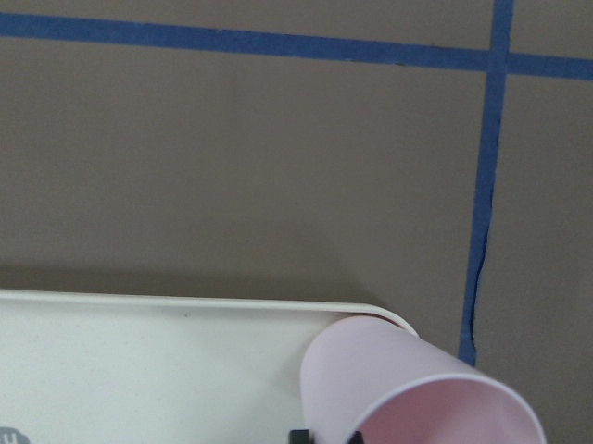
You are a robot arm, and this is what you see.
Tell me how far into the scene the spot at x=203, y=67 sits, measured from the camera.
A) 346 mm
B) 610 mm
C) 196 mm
C) 196 mm
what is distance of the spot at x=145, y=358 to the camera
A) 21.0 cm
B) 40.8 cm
A) 21.0 cm
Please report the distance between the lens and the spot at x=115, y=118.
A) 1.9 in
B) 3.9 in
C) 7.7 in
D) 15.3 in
C) 7.7 in
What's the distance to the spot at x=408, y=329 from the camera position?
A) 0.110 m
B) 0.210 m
B) 0.210 m
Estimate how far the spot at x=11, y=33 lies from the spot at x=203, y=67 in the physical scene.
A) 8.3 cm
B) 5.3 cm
A) 8.3 cm
